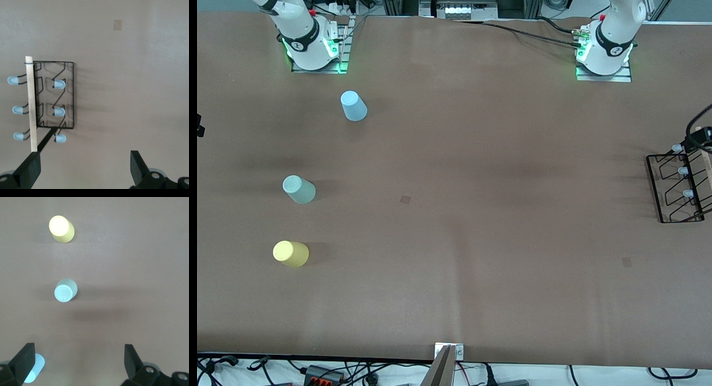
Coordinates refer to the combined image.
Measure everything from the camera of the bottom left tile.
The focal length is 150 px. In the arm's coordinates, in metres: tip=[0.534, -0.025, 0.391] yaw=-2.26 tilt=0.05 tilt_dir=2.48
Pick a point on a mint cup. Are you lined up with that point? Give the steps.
Mint cup: pixel (66, 290)
Going straight down, the gripper lands at: (86, 290)
Error right in the image ~ -0.061 m
Error up in the image ~ 0.013 m
Image right, in the arm's axes = (cos(yaw), sin(yaw)) = (cos(-2.26), sin(-2.26)) = (-0.636, -0.772)
Image up, in the arm's axes = (-sin(yaw), cos(yaw)) = (0.772, -0.636)
Move = error right * image right + error up * image up = -0.061 * (-0.636, -0.772) + 0.013 * (0.772, -0.636) = (0.049, 0.039) m
Target = tip + move = (0.534, -0.025) + (0.049, 0.039) = (0.583, 0.014) m
Length of the move = sqrt(0.049**2 + 0.039**2) = 0.063 m
Lined up (within 0.02 m)? 0.063 >= 0.02, so no
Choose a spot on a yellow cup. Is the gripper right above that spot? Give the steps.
Yellow cup: pixel (61, 228)
Going straight down, the gripper lands at: (86, 290)
Error right in the image ~ -0.067 m
Error up in the image ~ 0.195 m
Image right, in the arm's axes = (cos(yaw), sin(yaw)) = (cos(-2.26), sin(-2.26)) = (-0.636, -0.772)
Image up, in the arm's axes = (-sin(yaw), cos(yaw)) = (0.772, -0.636)
Move = error right * image right + error up * image up = -0.067 * (-0.636, -0.772) + 0.195 * (0.772, -0.636) = (0.193, -0.072) m
Target = tip + move = (0.534, -0.025) + (0.193, -0.072) = (0.727, -0.097) m
Length of the move = sqrt(0.193**2 + (-0.072)**2) = 0.206 m
Lined up (within 0.02 m)? 0.206 >= 0.02, so no
